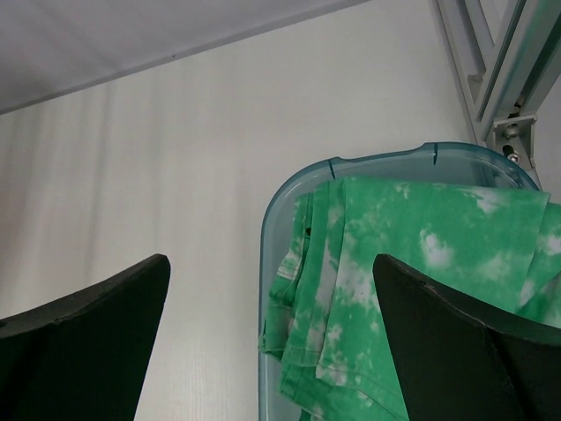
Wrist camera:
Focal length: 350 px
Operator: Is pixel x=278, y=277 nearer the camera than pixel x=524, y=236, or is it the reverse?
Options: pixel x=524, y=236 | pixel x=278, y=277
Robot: pixel x=524, y=236
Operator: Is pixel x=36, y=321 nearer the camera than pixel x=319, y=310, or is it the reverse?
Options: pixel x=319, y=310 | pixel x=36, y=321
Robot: pixel x=36, y=321
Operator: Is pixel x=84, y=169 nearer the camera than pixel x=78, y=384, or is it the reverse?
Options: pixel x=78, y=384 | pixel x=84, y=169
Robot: pixel x=78, y=384
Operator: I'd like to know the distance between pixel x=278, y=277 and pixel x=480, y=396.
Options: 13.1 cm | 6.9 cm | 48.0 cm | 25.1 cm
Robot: 25.1 cm
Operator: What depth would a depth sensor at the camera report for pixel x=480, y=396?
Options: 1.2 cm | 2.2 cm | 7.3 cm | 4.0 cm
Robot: 7.3 cm
